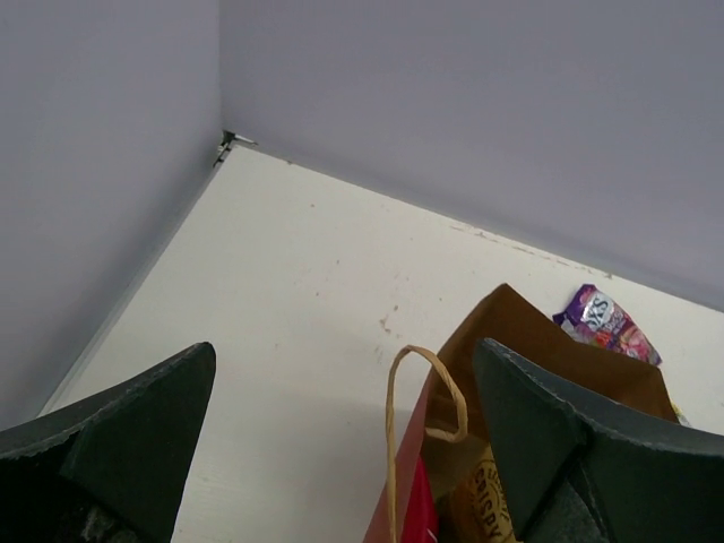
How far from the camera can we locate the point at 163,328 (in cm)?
50.3

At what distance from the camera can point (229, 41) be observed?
1.996 ft

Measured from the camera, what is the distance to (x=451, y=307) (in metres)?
0.622

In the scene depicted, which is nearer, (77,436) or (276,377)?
(77,436)

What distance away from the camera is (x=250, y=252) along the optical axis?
23.28 inches

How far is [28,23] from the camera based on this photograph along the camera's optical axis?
30.8 cm

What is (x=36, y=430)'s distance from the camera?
80 millimetres

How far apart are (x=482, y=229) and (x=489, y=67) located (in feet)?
0.840

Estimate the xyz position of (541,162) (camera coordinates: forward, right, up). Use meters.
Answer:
(0.649, 0.254, 0.167)

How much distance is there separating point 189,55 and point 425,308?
443mm

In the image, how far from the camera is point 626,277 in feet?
2.477

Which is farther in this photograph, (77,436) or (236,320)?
(236,320)

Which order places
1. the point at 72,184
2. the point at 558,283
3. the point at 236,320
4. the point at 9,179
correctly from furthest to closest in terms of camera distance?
the point at 558,283 > the point at 236,320 > the point at 72,184 > the point at 9,179

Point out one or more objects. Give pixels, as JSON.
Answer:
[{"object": "thin loop handle", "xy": [424, 385]}]

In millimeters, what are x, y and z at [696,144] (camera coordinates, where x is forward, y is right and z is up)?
(582, 437, 175)

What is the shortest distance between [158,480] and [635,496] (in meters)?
0.101

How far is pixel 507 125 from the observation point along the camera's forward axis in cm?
61.7

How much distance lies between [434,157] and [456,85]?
11.8 cm
